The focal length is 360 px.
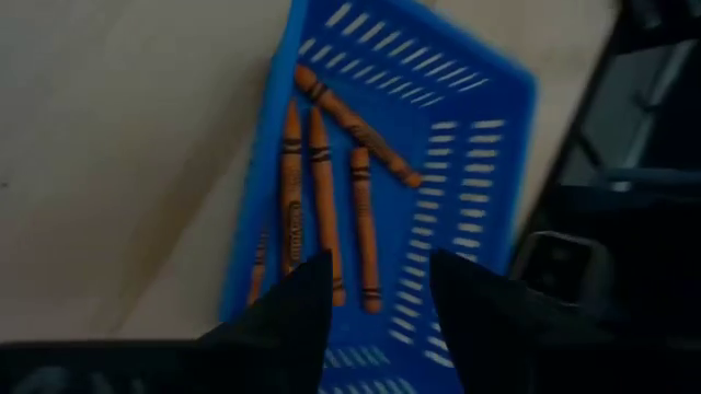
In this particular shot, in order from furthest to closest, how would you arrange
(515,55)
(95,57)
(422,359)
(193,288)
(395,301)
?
1. (515,55)
2. (395,301)
3. (422,359)
4. (193,288)
5. (95,57)

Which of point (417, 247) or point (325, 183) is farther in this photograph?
point (417, 247)

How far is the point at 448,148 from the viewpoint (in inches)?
7.16

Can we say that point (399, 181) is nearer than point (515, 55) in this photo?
Yes

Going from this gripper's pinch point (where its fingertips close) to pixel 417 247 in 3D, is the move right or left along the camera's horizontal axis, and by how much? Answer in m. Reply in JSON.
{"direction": "right", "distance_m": 0.024}

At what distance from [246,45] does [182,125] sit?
0.136ft

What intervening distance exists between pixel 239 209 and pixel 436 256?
8.9 cm

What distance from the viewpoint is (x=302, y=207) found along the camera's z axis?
16.2cm

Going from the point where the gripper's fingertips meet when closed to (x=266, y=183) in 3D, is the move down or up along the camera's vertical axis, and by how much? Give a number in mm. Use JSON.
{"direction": "up", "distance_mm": 24}

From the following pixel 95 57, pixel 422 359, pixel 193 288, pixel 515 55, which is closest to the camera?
pixel 95 57

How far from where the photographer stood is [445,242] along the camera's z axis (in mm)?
175

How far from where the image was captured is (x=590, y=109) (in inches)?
10.73

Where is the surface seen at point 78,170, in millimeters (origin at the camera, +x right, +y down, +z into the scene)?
(-93, -10, 119)

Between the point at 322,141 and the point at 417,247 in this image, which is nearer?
the point at 322,141

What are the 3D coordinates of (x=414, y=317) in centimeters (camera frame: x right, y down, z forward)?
(3.1, 6.0, 18.2)

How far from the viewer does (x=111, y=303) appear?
129 mm

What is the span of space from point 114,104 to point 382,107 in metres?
0.112

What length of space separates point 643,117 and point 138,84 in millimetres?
379

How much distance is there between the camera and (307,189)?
0.163 m

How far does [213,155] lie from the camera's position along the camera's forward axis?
0.141m

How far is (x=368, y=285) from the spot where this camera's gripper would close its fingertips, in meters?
0.074

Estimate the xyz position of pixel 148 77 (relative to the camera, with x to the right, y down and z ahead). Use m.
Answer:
(-0.074, -0.044, 0.126)

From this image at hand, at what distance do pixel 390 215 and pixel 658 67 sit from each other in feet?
0.995

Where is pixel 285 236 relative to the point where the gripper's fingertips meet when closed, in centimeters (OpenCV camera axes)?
(-3.9, -0.3, 4.4)

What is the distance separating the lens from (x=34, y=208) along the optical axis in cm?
11.5

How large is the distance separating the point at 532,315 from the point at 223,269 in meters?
0.122

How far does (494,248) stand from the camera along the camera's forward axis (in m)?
0.155
